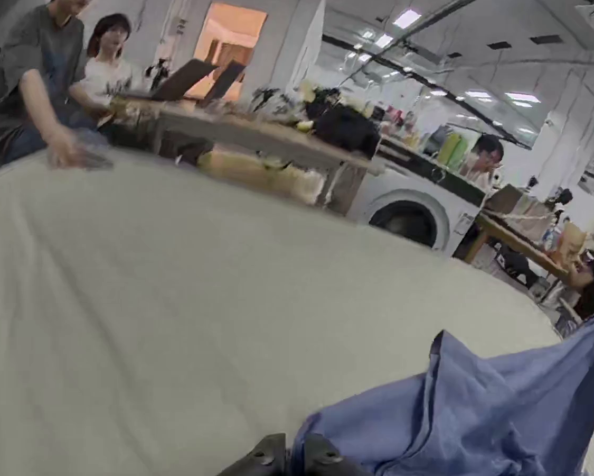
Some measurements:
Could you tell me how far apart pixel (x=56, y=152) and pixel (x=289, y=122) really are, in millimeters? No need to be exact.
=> 855 millimeters
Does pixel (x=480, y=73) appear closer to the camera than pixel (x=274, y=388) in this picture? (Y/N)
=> N
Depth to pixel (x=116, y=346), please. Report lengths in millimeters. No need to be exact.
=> 281 millimeters
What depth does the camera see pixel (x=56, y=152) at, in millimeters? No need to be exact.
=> 673 millimeters
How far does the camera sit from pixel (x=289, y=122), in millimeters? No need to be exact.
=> 1200 millimeters
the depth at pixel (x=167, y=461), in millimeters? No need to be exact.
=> 196 millimeters
